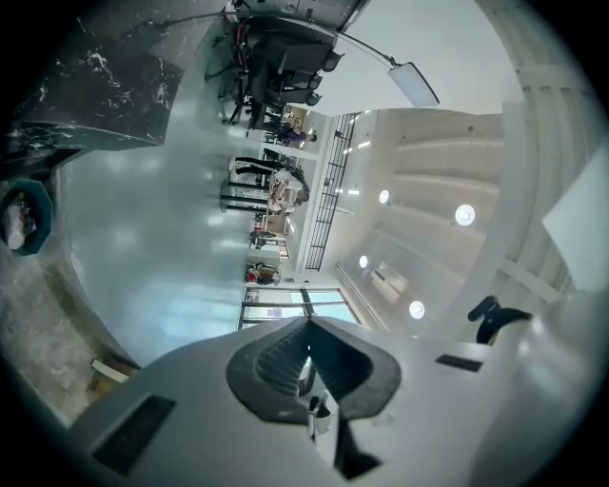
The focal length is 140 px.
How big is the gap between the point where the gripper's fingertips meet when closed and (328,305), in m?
6.525

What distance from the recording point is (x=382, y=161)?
5701 millimetres

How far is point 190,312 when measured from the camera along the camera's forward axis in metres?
1.301

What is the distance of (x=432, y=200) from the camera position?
4.074m

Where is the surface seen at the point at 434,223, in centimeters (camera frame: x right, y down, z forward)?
(437.4, -81.8, 398.8)

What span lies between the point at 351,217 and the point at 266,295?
17.728 ft

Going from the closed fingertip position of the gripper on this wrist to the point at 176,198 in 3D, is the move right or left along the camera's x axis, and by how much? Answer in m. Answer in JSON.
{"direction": "left", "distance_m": 1.076}

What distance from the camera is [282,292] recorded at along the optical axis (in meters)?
6.172

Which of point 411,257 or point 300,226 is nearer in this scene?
point 411,257

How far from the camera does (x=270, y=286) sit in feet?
20.454

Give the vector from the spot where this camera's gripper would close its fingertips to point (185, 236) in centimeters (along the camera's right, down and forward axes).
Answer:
(-119.3, -15.3, 103.1)

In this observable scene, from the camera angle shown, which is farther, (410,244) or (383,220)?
(383,220)

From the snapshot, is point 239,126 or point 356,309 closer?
point 239,126

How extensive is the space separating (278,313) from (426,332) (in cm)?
531.2

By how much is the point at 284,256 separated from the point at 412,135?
8533mm

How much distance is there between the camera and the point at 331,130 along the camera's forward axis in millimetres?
5003

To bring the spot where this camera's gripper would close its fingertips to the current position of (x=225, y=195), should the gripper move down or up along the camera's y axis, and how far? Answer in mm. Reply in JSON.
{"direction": "up", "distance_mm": 852}

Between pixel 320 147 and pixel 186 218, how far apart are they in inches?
227.81

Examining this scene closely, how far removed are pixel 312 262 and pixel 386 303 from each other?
12.855 feet

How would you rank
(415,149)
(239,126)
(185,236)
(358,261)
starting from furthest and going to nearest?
(358,261) > (415,149) > (239,126) > (185,236)

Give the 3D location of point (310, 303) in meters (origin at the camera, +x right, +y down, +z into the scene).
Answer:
(0.129, 2.484, 5.961)

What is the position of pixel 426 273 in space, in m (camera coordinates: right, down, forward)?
(4.000, 0.904, 3.983)

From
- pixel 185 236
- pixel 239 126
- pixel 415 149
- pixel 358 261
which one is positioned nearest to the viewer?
pixel 185 236

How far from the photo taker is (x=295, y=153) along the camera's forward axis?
5217 mm

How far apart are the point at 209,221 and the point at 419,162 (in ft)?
23.400

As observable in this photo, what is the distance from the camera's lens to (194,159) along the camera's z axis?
1.016 meters

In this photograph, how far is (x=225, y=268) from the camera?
2.910 m
